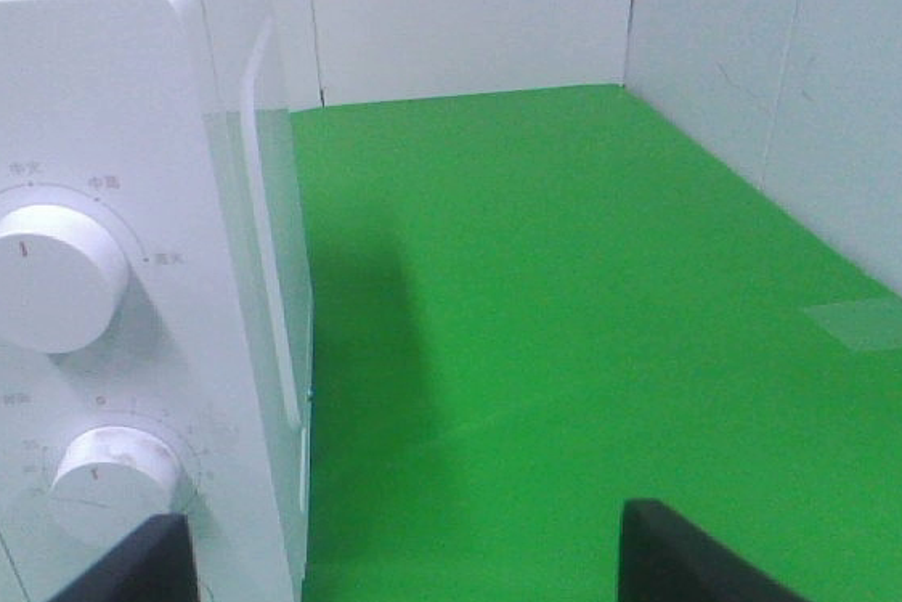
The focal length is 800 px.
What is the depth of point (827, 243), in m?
0.599
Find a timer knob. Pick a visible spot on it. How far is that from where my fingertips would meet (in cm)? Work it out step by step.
Where the fingertips would meet: at (395, 561), depth: about 12.0 cm
Timer knob: at (48, 273), depth: about 20.6 cm
Forward = object depth - fingertip depth = 20.6 - 12.0 = 8.6 cm
Right of the fingertips: about -8.8 cm
Down from the fingertips: about -5.1 cm
Total distance = sqrt(forward^2 + right^2 + down^2) = sqrt(8.6^2 + (-8.8)^2 + (-5.1)^2) = 13.3 cm
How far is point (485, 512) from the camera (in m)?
0.382
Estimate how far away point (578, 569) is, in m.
0.353
